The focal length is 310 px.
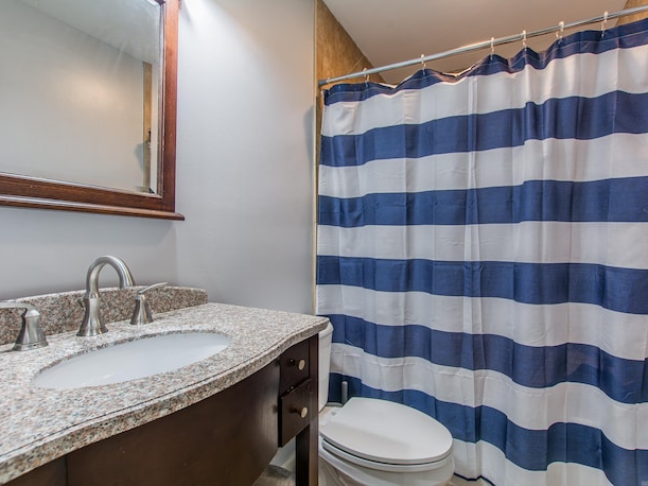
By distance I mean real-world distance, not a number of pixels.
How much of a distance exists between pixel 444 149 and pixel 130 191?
1.16 meters

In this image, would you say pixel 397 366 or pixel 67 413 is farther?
pixel 397 366

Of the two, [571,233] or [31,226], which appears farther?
[571,233]

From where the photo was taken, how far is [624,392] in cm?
103

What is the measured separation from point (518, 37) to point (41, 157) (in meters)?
1.61

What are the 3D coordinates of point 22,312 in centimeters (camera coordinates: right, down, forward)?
(-60, 14, 62)

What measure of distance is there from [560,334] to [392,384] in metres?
0.70

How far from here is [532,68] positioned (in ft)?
3.89

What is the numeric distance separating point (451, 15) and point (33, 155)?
198 centimetres

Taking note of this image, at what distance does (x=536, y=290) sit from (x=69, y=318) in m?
1.41

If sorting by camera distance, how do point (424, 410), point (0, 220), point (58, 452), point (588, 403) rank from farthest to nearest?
point (424, 410)
point (588, 403)
point (0, 220)
point (58, 452)

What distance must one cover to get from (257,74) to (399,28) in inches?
41.8

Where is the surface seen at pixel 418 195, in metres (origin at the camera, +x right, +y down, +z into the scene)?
(0.42, -0.21, 1.38)

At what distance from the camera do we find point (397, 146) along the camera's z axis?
140cm

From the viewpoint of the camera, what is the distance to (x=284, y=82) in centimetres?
143

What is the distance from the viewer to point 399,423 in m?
1.16

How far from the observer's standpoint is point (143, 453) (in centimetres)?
41

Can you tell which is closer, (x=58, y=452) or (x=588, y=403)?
(x=58, y=452)

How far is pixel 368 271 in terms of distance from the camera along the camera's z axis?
1.48 meters

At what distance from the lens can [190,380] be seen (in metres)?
0.47

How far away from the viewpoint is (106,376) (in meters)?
0.65

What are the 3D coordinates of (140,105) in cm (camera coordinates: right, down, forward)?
(-52, -39, 88)

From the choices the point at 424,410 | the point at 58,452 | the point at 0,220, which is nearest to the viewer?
the point at 58,452
